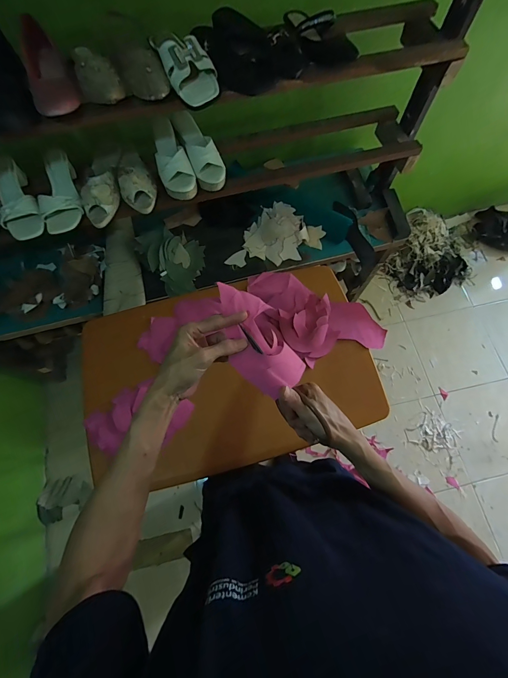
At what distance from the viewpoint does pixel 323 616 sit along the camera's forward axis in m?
0.211

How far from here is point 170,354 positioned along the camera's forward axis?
0.394 meters

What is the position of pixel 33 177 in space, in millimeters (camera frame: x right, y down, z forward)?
(-600, -439, 826)

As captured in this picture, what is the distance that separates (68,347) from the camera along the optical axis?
130.2 cm

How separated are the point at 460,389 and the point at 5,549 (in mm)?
1915

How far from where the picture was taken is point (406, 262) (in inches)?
63.27

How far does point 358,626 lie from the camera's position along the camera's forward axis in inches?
8.15

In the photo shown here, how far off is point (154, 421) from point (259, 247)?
2.501ft

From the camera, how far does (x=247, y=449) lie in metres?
0.689

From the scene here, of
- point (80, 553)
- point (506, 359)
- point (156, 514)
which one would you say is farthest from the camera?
point (506, 359)

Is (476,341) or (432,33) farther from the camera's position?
(476,341)

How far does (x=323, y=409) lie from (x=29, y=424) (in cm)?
134.1

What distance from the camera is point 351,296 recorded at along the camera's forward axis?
5.102ft

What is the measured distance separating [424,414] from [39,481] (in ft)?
5.603

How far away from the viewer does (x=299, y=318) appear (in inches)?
32.32

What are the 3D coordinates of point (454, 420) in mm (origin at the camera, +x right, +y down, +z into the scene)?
(930, 378, 1408)

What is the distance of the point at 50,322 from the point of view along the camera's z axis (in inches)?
37.82

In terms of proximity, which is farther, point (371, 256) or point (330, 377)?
point (371, 256)

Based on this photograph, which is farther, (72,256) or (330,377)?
(72,256)

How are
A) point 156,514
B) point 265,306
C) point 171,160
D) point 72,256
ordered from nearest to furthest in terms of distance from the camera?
1. point 265,306
2. point 171,160
3. point 72,256
4. point 156,514

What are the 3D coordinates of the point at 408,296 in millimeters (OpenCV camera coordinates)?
(806, -223, 1587)

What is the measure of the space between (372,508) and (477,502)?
1.375 meters

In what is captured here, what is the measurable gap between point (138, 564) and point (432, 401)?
144.7cm
